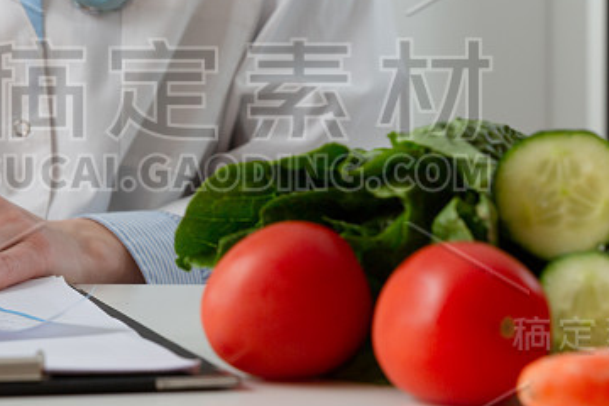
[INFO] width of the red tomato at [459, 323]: 0.061 meters
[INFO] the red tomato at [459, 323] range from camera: 0.642 meters
